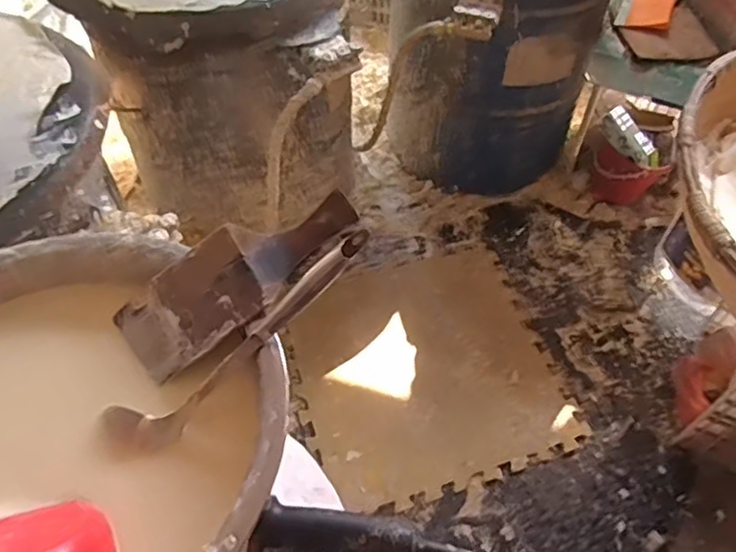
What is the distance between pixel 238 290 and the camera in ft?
2.360

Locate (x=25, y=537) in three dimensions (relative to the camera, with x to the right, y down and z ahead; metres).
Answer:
(-0.294, 0.224, 0.603)

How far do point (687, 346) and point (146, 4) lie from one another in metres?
1.436

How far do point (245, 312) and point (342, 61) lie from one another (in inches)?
24.60

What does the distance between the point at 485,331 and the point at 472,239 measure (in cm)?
29.0

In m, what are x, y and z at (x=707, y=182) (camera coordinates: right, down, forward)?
(0.593, -0.163, 1.047)

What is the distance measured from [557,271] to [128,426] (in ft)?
4.304

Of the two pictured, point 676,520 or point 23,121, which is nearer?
point 23,121

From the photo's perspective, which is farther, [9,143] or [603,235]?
[603,235]

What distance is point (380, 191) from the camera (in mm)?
1886

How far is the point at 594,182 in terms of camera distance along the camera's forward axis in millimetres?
1876

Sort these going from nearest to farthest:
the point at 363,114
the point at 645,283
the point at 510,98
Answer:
the point at 510,98 < the point at 645,283 < the point at 363,114

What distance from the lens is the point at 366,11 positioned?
2280mm

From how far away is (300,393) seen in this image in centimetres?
150.6

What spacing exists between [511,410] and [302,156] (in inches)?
30.79

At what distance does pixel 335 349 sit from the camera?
1.582 metres

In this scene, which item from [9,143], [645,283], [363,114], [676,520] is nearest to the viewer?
[9,143]

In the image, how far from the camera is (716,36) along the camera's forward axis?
149.6cm

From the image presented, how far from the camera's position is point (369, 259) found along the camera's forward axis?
183.9cm

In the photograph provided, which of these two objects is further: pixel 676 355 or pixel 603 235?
pixel 603 235

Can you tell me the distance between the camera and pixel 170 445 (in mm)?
702

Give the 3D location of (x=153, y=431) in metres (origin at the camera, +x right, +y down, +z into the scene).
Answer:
(-0.219, 0.159, 0.697)

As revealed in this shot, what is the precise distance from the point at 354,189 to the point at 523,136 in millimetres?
502
